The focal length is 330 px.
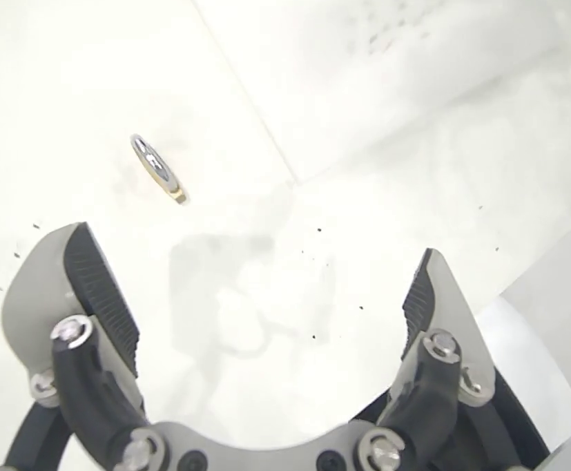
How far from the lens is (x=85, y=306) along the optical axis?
0.267 feet

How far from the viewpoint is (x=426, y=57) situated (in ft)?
0.90

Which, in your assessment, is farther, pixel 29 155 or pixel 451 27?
pixel 451 27

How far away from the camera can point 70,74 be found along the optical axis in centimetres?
21.6

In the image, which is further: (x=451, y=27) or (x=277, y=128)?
(x=451, y=27)

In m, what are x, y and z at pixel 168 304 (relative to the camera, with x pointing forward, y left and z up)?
(0.233, 0.085, -0.050)

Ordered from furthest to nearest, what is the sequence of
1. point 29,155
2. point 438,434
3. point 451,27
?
1. point 451,27
2. point 29,155
3. point 438,434

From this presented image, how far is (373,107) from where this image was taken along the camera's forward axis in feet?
0.87

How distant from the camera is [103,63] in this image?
0.22 meters

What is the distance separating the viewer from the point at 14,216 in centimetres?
20.9

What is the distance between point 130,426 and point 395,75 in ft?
0.95

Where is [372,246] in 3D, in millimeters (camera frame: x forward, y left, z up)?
(268, -70, -9)

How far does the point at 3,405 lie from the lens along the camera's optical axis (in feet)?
0.68

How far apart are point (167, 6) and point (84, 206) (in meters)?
0.16

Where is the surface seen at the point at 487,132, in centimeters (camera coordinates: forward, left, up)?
(29.0, -17.5, 8.9)

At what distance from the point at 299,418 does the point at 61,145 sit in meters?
0.27

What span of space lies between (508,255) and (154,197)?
0.30m

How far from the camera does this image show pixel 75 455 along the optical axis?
0.723 ft

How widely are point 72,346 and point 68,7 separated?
0.26 metres

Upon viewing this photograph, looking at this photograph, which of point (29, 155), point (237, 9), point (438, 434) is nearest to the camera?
point (438, 434)

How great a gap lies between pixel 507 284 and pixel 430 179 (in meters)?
0.12

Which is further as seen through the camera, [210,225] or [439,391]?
[210,225]

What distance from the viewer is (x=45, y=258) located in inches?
3.35
